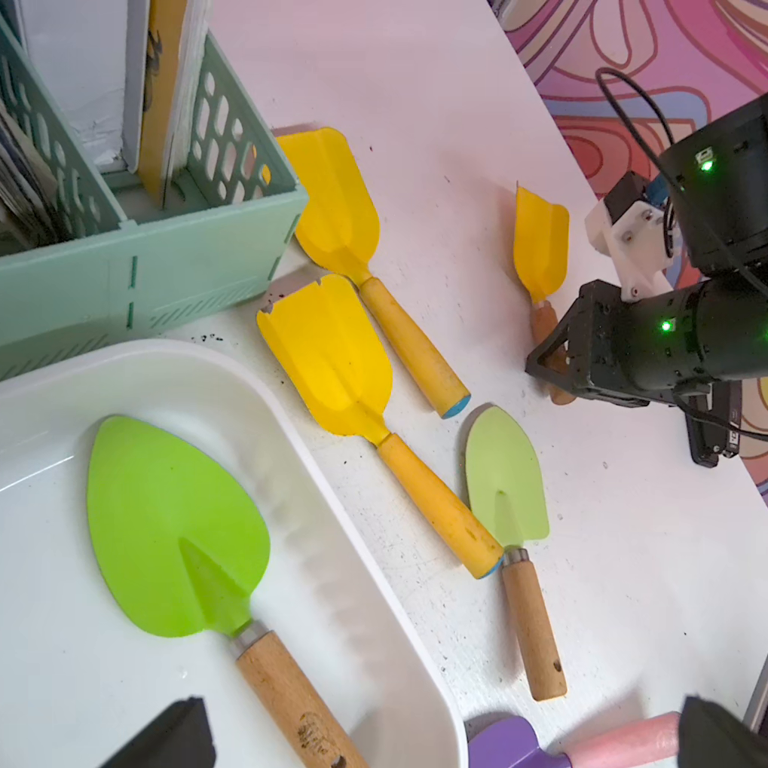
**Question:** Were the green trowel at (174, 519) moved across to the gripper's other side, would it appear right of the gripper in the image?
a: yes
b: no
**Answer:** a

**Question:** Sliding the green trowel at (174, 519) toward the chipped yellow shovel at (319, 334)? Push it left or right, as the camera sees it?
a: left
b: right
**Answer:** b

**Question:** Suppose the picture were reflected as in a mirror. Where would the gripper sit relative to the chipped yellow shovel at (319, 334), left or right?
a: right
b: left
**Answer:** b

